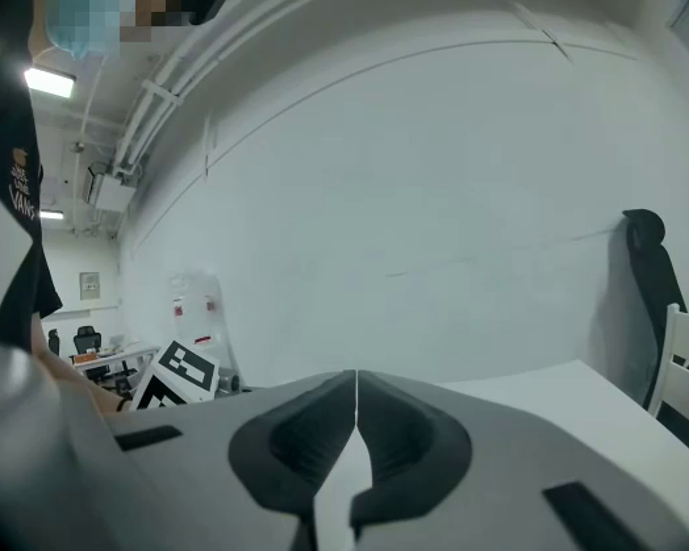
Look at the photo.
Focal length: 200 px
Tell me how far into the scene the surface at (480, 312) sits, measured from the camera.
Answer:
60.9cm.
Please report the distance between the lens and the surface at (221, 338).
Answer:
118.6cm.
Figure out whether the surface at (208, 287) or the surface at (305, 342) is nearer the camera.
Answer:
The surface at (305, 342).
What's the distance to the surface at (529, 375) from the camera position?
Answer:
33.5cm.
